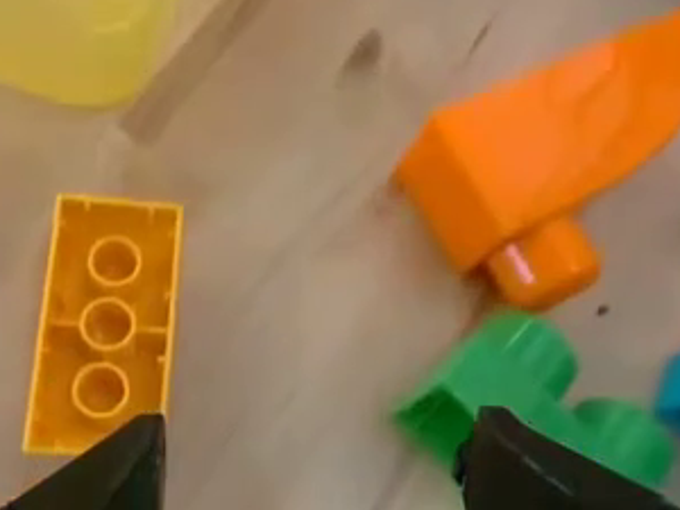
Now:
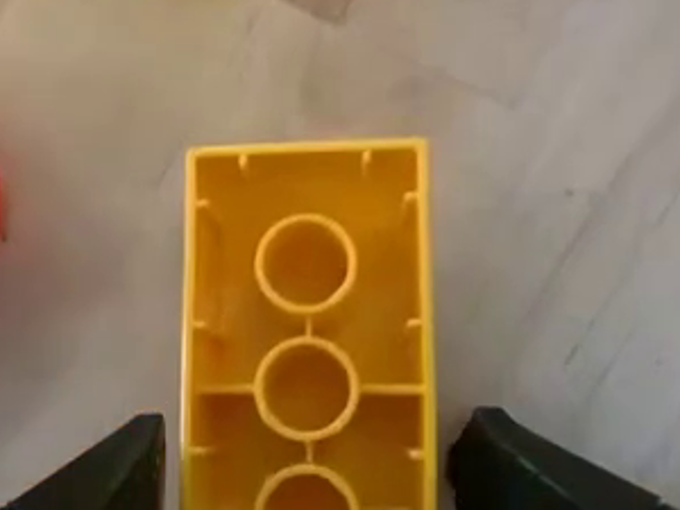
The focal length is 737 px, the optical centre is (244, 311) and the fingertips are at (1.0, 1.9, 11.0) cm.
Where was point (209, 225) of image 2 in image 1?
[64, 235]
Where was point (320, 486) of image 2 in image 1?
[110, 374]
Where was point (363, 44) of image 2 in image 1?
[160, 157]
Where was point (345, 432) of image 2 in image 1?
[126, 348]
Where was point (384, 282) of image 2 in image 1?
[154, 274]
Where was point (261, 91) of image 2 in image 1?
[101, 173]
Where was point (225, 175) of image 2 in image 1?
[76, 211]
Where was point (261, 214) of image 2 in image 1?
[93, 233]
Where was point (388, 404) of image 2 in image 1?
[151, 336]
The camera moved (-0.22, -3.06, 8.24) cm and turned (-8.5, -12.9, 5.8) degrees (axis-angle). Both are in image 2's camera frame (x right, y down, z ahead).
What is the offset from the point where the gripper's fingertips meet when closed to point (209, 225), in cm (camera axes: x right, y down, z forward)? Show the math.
Match in image 1: (64, 235)
Lens distortion: small
Without the rotation = (64, 235) rotated by (8.5, 12.9, -5.8) degrees = (219, 136)
Disparity in y = 136 - 225 = -89 px
Pixels from centre = 136 - 311 = -175 px
Depth = (focal length * move down - pixels from centre * move ahead) / disparity = (737 * (-3.06) - (-175) * 8.24) / (-89) = (-2255.22 - (-1442)) / (-89) = -813.22 / (-89) = 9.1 cm
Right of the camera = (x - centre x) * depth / focal length = (209 - 244) * 9.1 / 737 = -0.4 cm
Down from the camera = (y - centre y) * depth / focal length = (225 - 311) * 9.1 / 737 = -1.1 cm
From the fingertips = (right, down, depth) - fingertips = (-0.4, -1.1, 9.1) - (1.0, 1.9, 11.0) = (-1.4, -3.0, -1.9) cm
Between the fingers? no
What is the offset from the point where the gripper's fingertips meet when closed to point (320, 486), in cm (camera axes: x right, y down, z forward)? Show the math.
Match in image 1: (110, 374)
Lens distortion: small
Without the rotation = (110, 374) rotated by (8.5, 12.9, -5.8) degrees = (279, 269)
Disparity in y = 269 - 486 = -217 px
Pixels from centre = 269 - 311 = -42 px
Depth = (focal length * move down - pixels from centre * move ahead) / disparity = (737 * (-3.06) - (-42) * 8.24) / (-217) = (-2255.22 - (-346.08)) / (-217) = -1909.14 / (-217) = 8.8 cm
Right of the camera = (x - centre x) * depth / focal length = (320 - 244) * 8.8 / 737 = 0.9 cm
Down from the camera = (y - centre y) * depth / focal length = (486 - 311) * 8.8 / 737 = 2.1 cm
From the fingertips = (right, down, depth) - fingertips = (0.9, 2.1, 8.8) - (1.0, 1.9, 11.0) = (-0.1, 0.2, -2.2) cm
Between the fingers? yes
